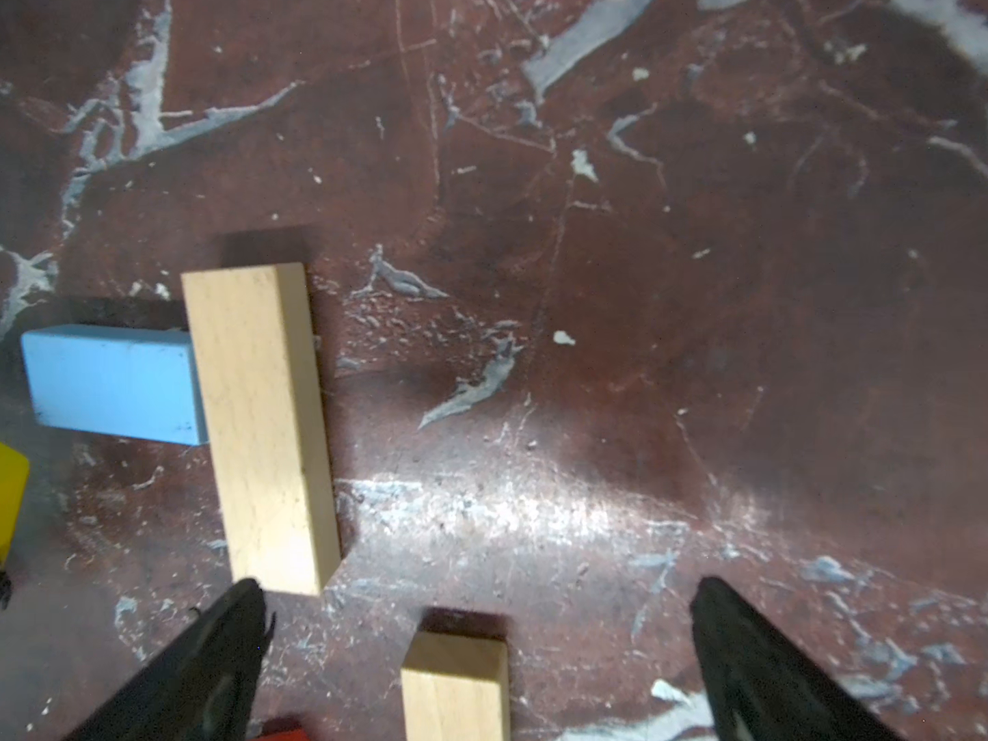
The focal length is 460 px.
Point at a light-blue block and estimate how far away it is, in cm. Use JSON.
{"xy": [111, 381], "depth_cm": 13.6}
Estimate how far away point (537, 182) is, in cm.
11.6
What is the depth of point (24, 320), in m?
0.159
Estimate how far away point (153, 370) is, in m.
0.132
